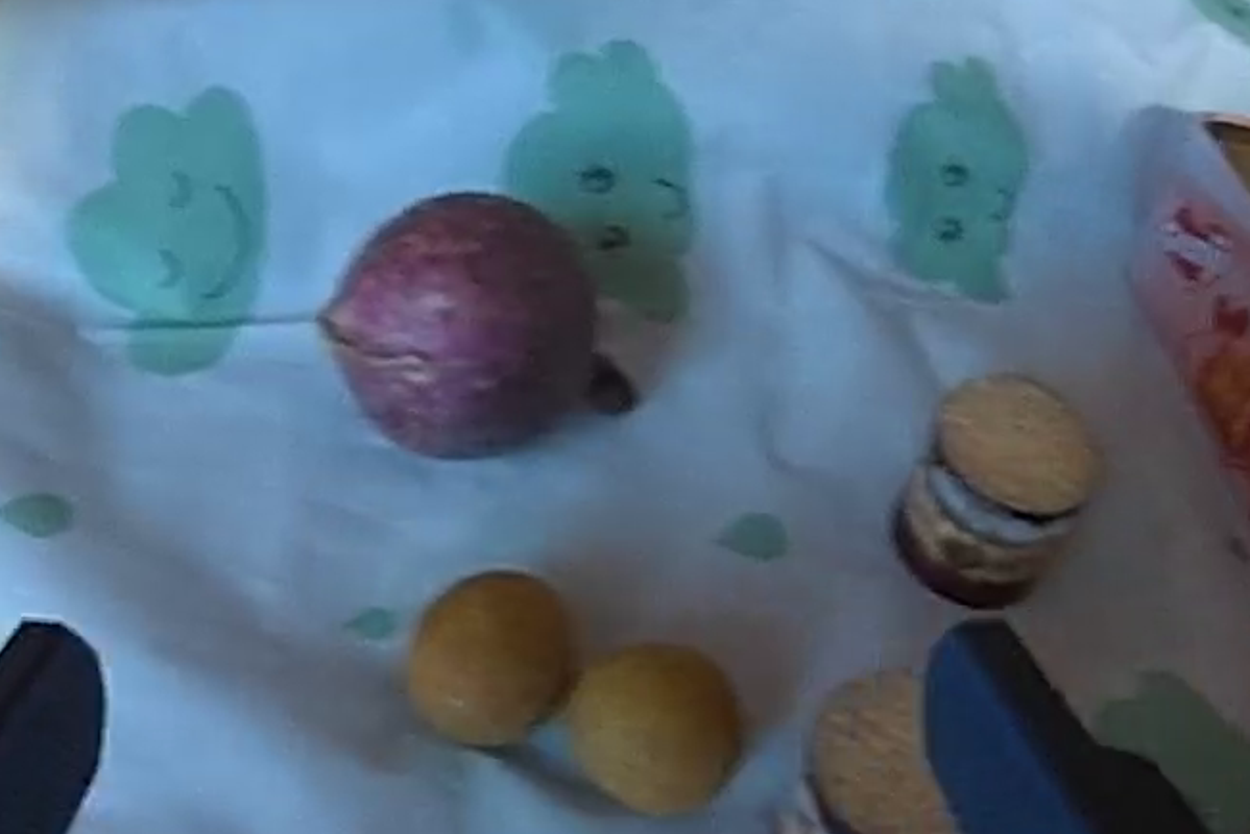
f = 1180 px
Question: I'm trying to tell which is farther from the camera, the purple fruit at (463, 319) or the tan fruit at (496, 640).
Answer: In this photo, of the purple fruit at (463, 319) and the tan fruit at (496, 640), the more distant one is the purple fruit.

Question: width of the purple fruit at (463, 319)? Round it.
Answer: The breadth of the purple fruit at (463, 319) is about 5 centimeters.

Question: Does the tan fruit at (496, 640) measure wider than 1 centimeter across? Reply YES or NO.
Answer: YES

